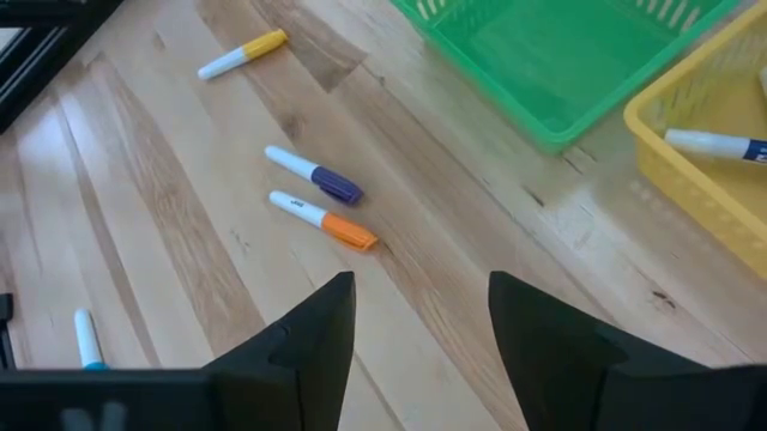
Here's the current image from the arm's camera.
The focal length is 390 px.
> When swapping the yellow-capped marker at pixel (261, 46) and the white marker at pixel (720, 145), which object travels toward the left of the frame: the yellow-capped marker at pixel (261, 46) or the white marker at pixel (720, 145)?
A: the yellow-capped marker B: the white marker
B
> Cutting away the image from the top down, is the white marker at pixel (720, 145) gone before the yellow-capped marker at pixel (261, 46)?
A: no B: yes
A
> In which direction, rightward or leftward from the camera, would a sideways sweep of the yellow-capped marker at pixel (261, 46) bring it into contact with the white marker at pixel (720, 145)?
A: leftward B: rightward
B
